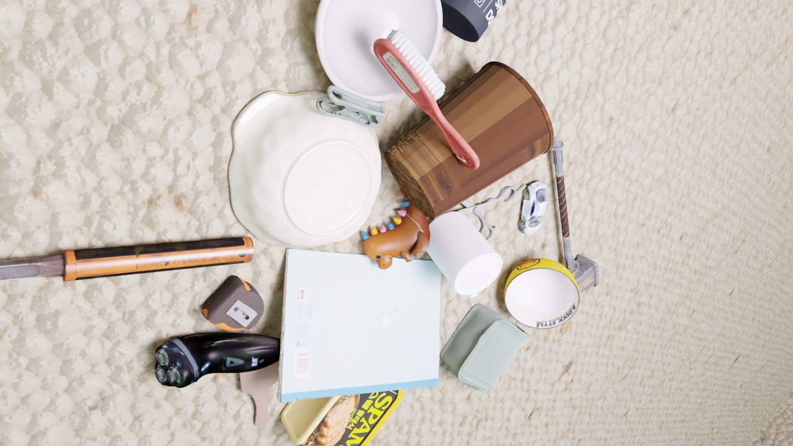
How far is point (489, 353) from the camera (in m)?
0.890
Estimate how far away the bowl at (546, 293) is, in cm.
92.6
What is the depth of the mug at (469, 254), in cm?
78.5
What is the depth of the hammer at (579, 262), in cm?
93.2
